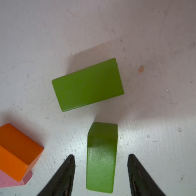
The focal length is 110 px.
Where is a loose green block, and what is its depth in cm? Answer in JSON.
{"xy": [101, 157], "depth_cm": 11.0}
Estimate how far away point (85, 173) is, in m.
0.151
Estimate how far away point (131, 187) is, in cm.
8.5
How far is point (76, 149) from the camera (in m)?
0.145
